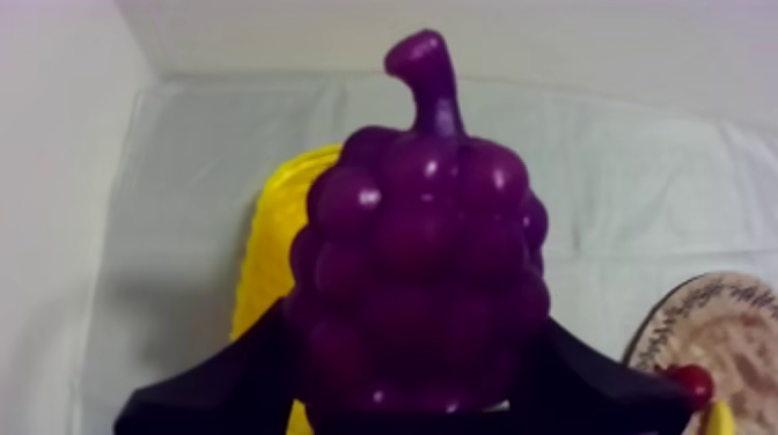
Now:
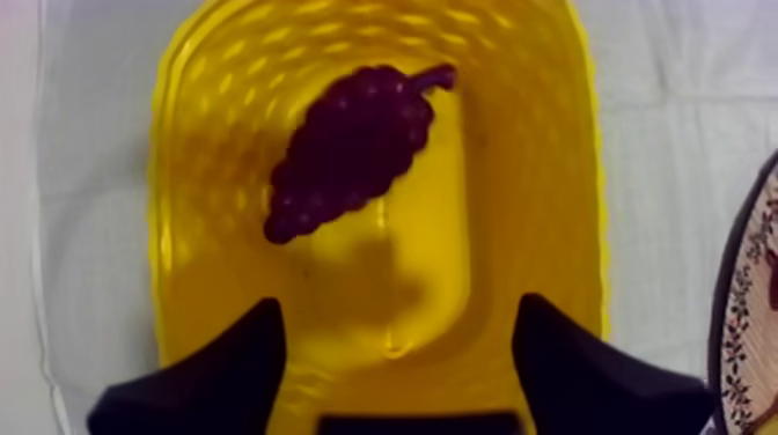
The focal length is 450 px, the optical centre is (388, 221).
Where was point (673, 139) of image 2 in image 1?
[580, 285]
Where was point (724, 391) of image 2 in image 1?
out of view
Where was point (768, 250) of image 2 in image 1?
[654, 365]
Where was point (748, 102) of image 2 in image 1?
[646, 259]
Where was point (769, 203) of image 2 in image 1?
[657, 330]
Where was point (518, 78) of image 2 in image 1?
hidden
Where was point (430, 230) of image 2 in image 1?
hidden
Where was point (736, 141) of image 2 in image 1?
[632, 288]
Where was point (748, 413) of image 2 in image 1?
out of view
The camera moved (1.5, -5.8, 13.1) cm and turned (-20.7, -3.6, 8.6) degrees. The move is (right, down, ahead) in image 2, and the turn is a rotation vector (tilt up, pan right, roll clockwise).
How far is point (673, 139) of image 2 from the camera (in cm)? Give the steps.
Match in image 1: (580, 285)
Lens distortion: too large to triangulate
Depth ≈ 26.5 cm
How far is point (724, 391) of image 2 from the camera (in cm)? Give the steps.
Match in image 1: out of view, so can't triangulate
Depth ≈ 24.2 cm
